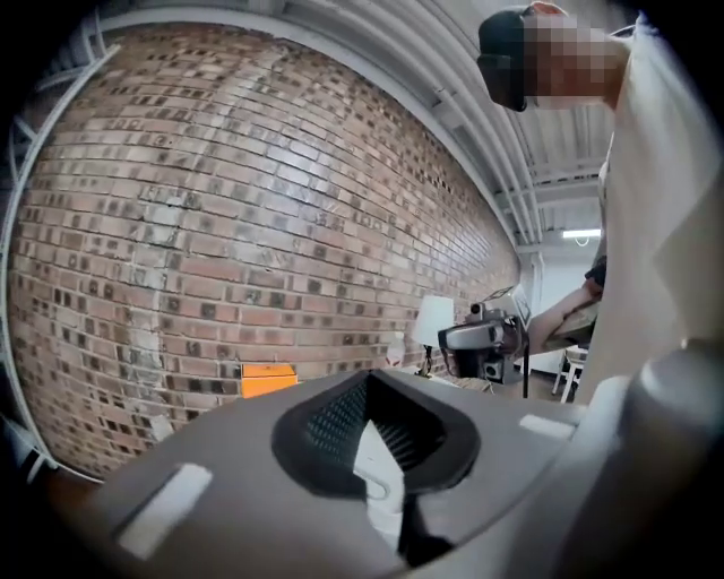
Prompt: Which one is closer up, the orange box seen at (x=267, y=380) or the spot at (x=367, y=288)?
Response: The orange box seen at (x=267, y=380).

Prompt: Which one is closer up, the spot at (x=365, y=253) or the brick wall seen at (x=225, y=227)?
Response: The brick wall seen at (x=225, y=227).

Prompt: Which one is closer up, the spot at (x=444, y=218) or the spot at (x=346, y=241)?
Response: The spot at (x=346, y=241).

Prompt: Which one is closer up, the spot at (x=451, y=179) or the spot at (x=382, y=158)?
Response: The spot at (x=382, y=158).

